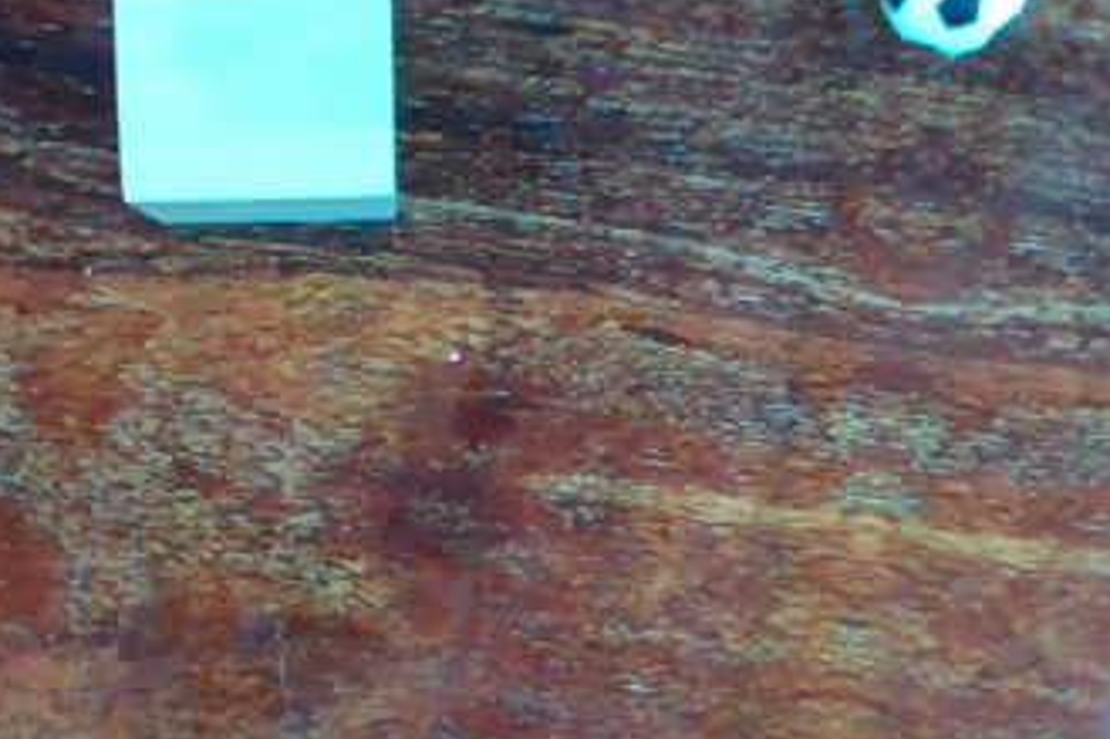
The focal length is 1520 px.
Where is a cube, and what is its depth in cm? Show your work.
Pixel: (254, 8)
Edges: (116, 77), (393, 77)
Apparent size = 393 − 116 = 277 px
Physical size ≈ 6.1 cm
Depth = focal length × physical size / apparent size = 1520 × 6.1 / 277 = 33.5 cm
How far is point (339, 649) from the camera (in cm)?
41.0
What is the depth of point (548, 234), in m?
0.406
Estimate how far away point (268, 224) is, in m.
0.401
